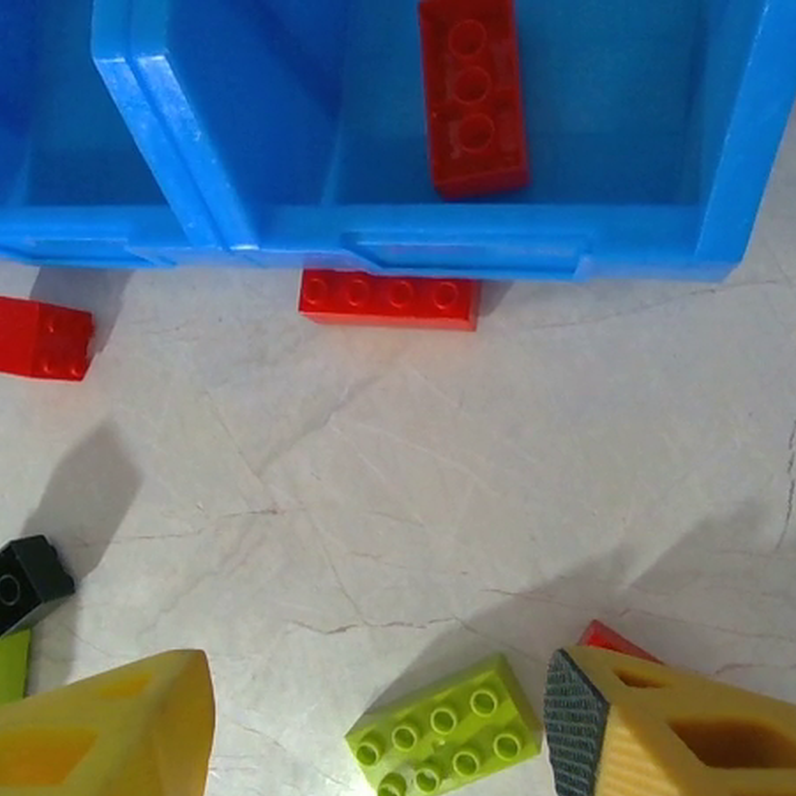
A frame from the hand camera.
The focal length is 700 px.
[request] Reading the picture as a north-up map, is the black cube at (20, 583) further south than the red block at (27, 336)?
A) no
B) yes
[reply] B
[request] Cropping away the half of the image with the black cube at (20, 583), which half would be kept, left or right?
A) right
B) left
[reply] A
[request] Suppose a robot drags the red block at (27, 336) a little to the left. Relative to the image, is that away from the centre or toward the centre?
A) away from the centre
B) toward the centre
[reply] A
